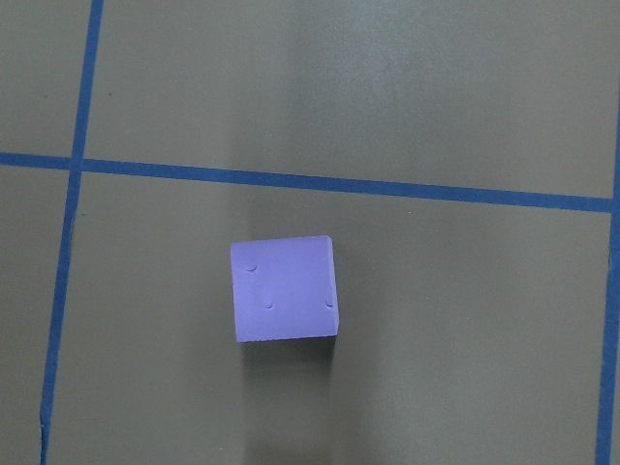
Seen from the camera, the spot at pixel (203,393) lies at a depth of 331 mm.
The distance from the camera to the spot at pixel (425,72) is 330 mm.
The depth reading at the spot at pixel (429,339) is 319 mm.
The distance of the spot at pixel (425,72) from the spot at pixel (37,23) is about 312 mm.
